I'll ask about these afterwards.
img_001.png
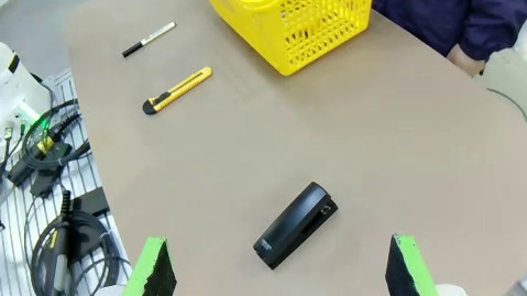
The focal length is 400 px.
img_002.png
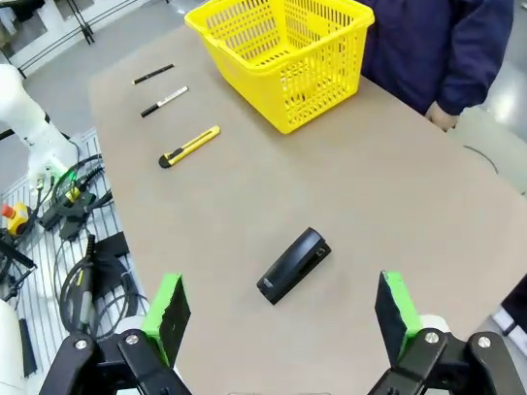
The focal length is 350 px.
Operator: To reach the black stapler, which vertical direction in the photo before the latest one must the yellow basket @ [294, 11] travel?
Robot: down
